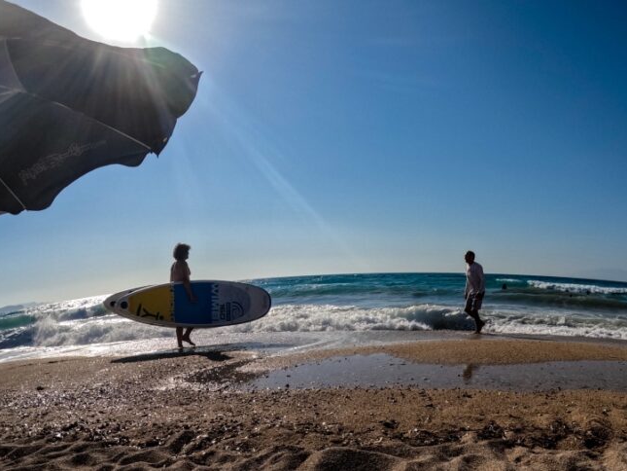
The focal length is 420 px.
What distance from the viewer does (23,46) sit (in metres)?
2.23

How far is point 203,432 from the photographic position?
3.42 m

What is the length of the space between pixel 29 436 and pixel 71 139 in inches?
105

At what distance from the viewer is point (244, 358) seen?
284 inches

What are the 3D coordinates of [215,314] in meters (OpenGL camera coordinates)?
(-2.33, -1.90, -10.18)

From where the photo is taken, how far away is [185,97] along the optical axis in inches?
94.6

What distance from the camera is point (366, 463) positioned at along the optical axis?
2.66 meters

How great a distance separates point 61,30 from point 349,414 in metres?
3.43

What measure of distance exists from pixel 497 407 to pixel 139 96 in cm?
384

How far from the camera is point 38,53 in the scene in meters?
2.25

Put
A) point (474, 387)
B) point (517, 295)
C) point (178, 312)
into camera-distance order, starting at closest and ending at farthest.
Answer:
point (474, 387)
point (178, 312)
point (517, 295)

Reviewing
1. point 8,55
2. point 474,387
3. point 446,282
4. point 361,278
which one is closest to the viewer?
point 8,55

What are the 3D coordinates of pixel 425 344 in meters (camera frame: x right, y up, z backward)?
(2.07, -2.00, -7.70)

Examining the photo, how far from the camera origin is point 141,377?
6182 mm

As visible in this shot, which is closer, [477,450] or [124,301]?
[477,450]

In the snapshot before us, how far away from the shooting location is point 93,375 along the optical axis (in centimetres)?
654

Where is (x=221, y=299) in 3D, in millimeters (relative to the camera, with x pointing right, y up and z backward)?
(-2236, -1554, -10368)

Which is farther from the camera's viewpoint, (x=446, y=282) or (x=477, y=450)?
(x=446, y=282)

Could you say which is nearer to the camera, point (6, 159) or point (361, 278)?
point (6, 159)

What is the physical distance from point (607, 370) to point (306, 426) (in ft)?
14.7

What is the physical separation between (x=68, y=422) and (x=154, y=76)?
11.1 feet

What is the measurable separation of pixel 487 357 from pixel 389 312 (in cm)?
756

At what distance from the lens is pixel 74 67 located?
2304mm
